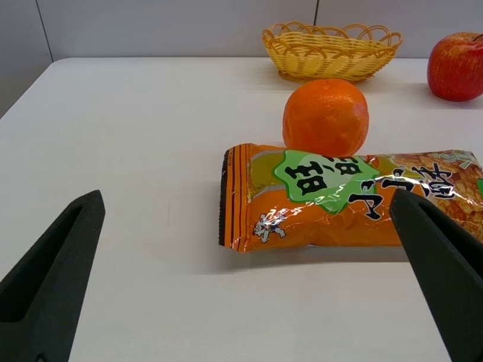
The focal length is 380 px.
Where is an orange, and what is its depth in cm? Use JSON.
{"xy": [325, 117], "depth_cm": 31.2}
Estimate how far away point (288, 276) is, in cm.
26.0
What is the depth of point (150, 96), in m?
0.482
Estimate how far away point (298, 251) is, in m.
0.279
